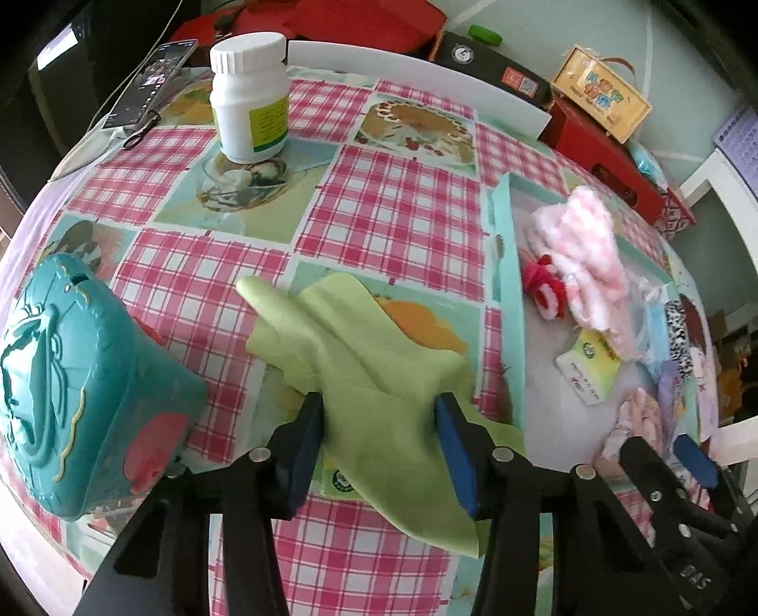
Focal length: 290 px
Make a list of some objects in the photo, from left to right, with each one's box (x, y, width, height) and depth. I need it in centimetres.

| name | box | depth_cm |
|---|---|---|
| green cloth | [236, 273, 287, 284] | 11.7 |
| teal tray | [487, 173, 211, 265] | 16.8 |
| pink fluffy cloth | [526, 186, 115, 174] | 16.5 |
| small yellow box | [555, 329, 67, 77] | 14.6 |

